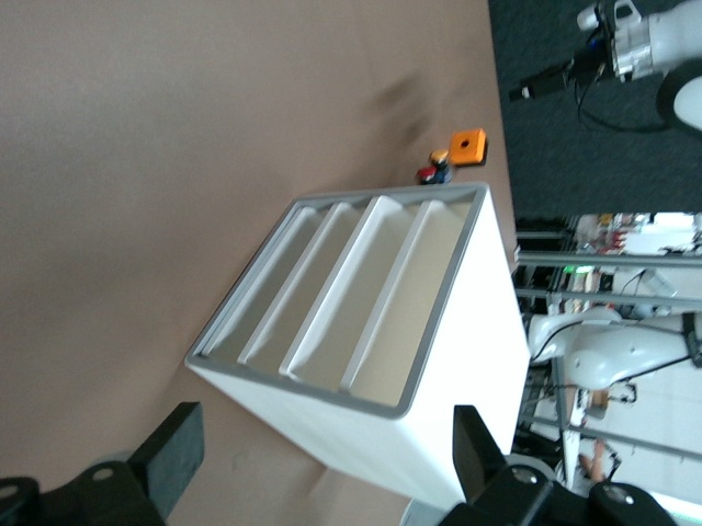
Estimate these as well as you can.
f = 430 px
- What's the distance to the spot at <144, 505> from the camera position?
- 8.9cm
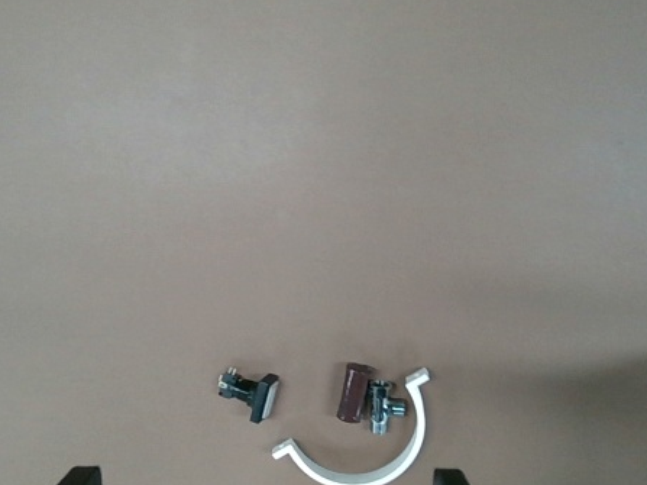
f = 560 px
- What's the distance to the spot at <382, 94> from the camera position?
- 59.8cm
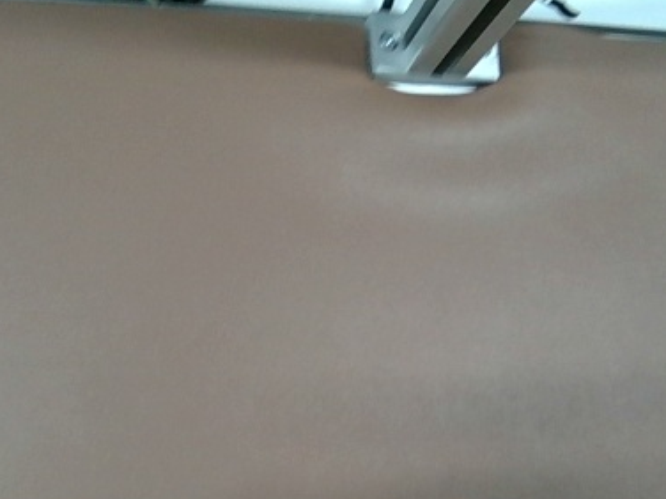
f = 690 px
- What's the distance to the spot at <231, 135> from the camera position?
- 39.7cm
